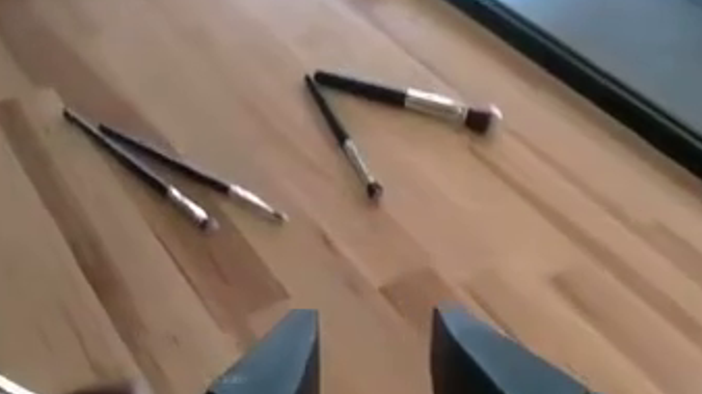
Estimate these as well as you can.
[request] Need to know the nearer one: the surface at x=403, y=336 or the surface at x=144, y=106.
[reply] the surface at x=403, y=336
[request] What is the Euclidean distance between the surface at x=144, y=106 and the surface at x=397, y=94 in inches? Round it.
[reply] 7in
[request] Estimate the camera's range to the surface at x=397, y=94. I need it in inches. Round it.
[reply] 20in
[request] Straight-line distance, the surface at x=557, y=102 to the surface at x=453, y=44 in inches? Round it.
[reply] 4in
[request] Please determine whether the surface at x=393, y=366 is closer to the camera than the surface at x=229, y=90. Answer yes or no.
[reply] yes
[request] How far into the scene is the surface at x=557, y=102, counting from the camera in inches? Round it.
[reply] 21in
[request] what depth is the surface at x=453, y=44 at
I need it in inches. Round it.
[reply] 23in
